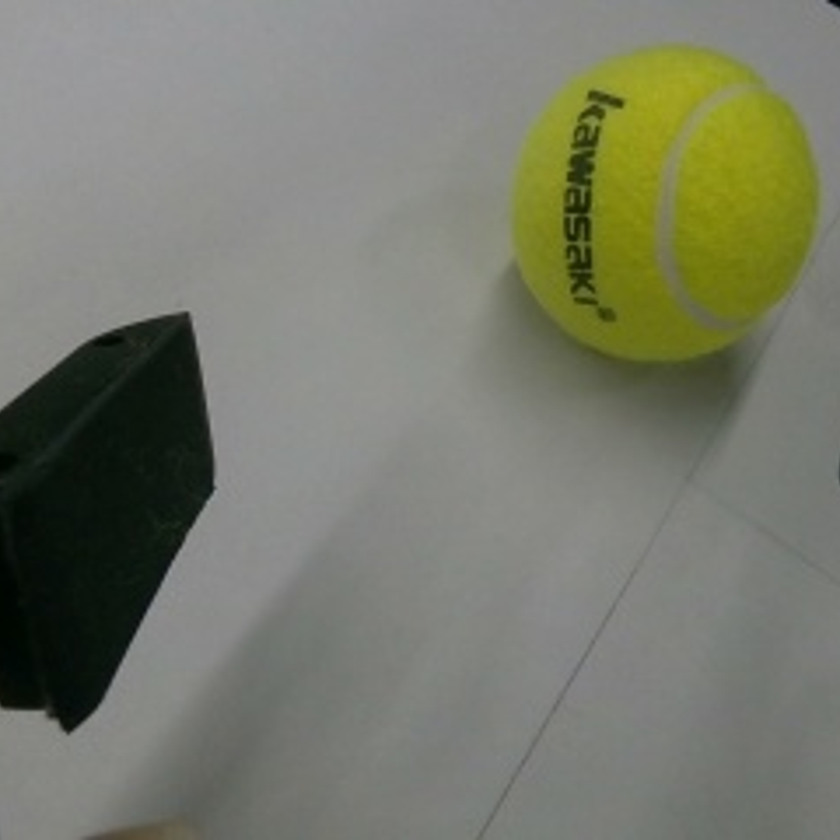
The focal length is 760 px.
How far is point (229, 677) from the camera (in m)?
0.134
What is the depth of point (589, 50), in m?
0.259
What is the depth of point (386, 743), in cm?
13.4
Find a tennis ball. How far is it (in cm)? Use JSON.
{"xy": [666, 183], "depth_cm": 14.2}
